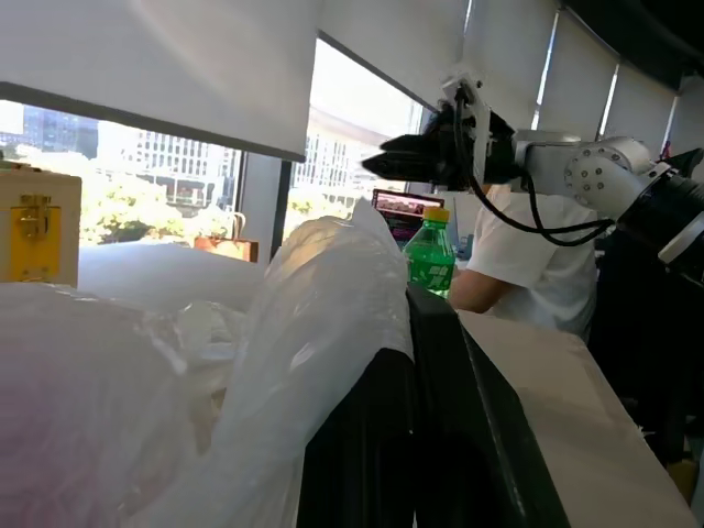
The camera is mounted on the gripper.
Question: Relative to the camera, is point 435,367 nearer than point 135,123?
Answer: yep

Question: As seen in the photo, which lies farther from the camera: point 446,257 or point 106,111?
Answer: Point 106,111, I'd say.

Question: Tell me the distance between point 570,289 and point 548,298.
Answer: Approximately 50 mm.

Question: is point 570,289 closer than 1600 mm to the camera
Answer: yep

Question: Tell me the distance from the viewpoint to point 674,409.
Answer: It's 861 mm away.

